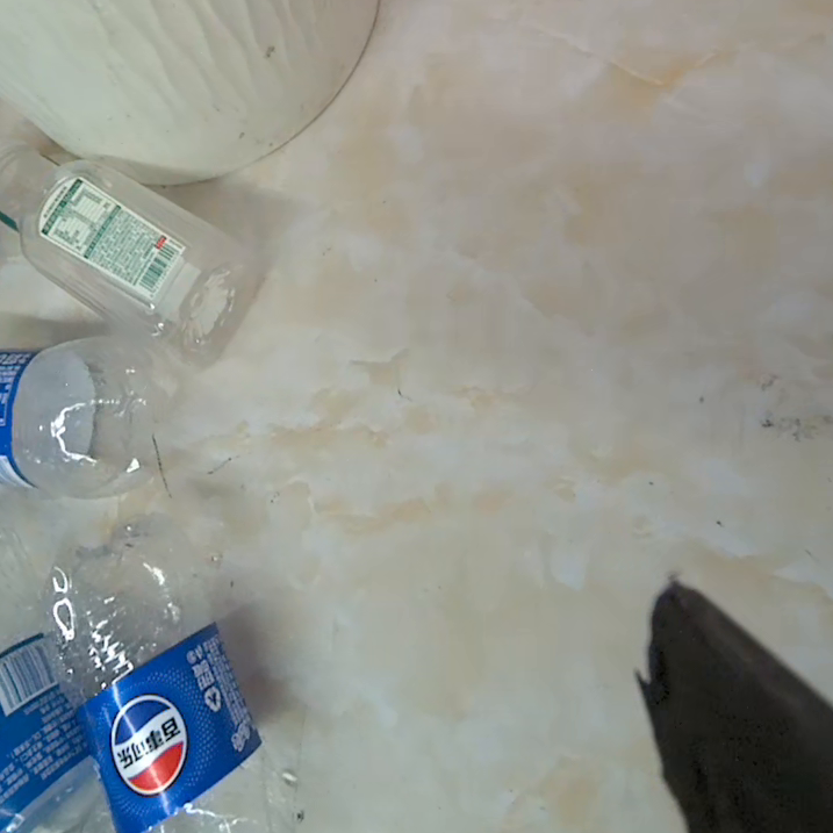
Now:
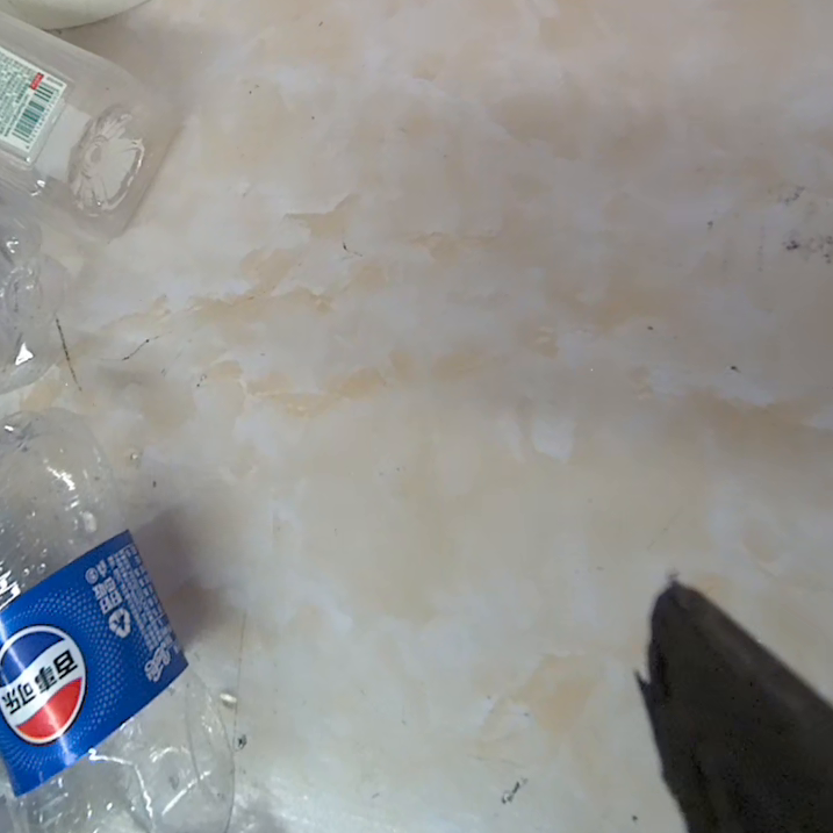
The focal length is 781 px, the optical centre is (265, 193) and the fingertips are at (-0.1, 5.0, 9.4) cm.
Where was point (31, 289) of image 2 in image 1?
[141, 410]
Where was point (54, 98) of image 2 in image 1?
[174, 257]
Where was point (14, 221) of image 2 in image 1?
[134, 353]
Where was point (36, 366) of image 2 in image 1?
[141, 475]
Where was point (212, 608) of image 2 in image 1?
[278, 697]
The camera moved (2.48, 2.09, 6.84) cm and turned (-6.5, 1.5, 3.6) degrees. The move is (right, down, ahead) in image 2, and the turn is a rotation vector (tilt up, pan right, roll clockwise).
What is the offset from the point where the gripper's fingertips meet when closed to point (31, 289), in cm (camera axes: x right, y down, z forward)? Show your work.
In image 1: (141, 410)
Lens distortion: small
Corrected for the turn = (141, 410) rotated by (6.5, -1.5, -3.6) degrees = (134, 326)
Shift in x = 134 - 31 = 103 px
Pixels from centre = 134 - 265 = -131 px
Depth = (focal length * move right - pixels from centre * move ahead) / shift = (781 * 2.48 - (-131) * 6.84) / 103 = (1936.88 - (-896.04)) / 103 = 2832.92 / 103 = 27.5 cm
Right of the camera ~ -8.2 cm
Down from the camera ~ 3.2 cm
From the fingertips = (right, down, depth) - fingertips = (-8.2, 3.2, 27.5) - (-0.1, 5.0, 9.4) = (-8.1, -1.8, 18.1) cm
Between the fingers? no
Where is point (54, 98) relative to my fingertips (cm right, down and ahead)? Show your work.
In image 1: (174, 257)
Lens distortion: small
Corrected for the turn = (174, 257) rotated by (6.5, -1.5, -3.6) degrees = (155, 175)
Shift in x = 155 - 54 = 101 px
Pixels from centre = 155 - 265 = -110 px
Depth = (focal length * move right - pixels from centre * move ahead) / shift = (781 * 2.48 - (-110) * 6.84) / 101 = (1936.88 - (-752.4)) / 101 = 2689.28 / 101 = 26.6 cm
Right of the camera ~ -7.2 cm
Down from the camera ~ -3.0 cm
From the fingertips = (right, down, depth) - fingertips = (-7.2, -3.0, 26.6) - (-0.1, 5.0, 9.4) = (-7.1, -8.0, 17.2) cm
Between the fingers? no
